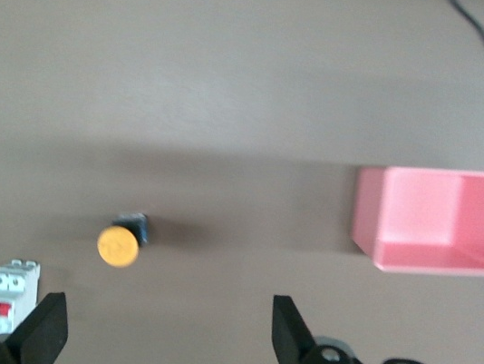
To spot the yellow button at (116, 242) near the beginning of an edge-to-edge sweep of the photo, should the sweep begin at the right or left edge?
left
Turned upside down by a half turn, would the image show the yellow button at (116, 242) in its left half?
no
